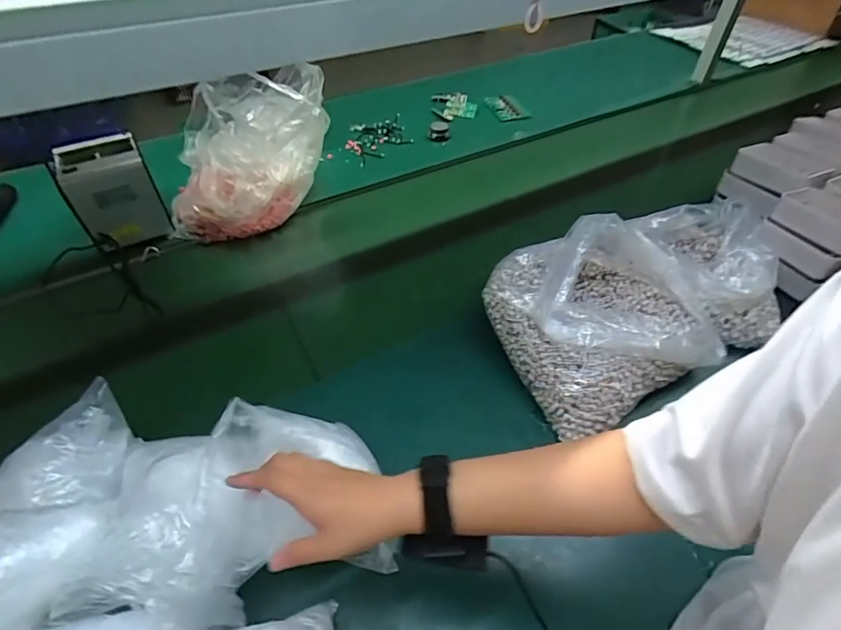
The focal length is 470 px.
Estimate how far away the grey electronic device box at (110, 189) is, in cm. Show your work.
Edge pixels: (85, 140), (133, 245)
Real span ≈ 19.7 cm
Apparent span = √((133 - 85)² + (245 - 140)²) = 115 px
Depth = focal length · real span / apparent span = 470 · 19.7 / 115 = 80.5 cm
